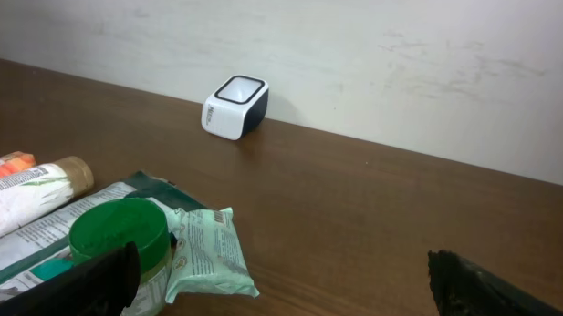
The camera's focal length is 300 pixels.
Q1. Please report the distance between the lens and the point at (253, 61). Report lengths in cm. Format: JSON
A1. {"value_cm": 61.3}

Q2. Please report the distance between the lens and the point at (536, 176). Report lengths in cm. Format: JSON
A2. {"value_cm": 54.7}

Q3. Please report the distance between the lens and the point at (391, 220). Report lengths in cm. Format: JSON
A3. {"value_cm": 39.6}

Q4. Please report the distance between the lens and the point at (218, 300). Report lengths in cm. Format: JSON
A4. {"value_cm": 26.7}

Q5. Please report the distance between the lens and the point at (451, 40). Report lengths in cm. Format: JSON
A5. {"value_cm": 49.4}

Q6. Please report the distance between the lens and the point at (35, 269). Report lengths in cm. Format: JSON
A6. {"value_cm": 25.2}

